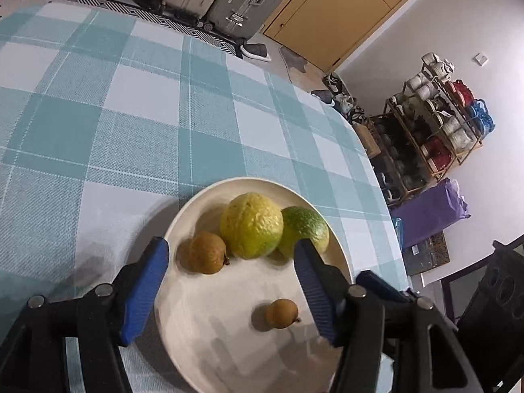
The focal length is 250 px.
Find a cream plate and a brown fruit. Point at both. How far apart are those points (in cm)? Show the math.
Cream plate: pixel (210, 321), depth ≈ 15.3 cm
Brown fruit: pixel (208, 252), depth ≈ 15.4 cm
Offset across the image ≈ 5.3 cm
Depth offset = 15.4 − 15.3 = 0.1 cm
Total distance = √(offset across the image² + depth offset²) = √(5.3² + 0.1²) = 5.3 cm
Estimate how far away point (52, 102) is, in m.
0.17
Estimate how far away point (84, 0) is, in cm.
91.6
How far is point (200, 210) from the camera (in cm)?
18.1
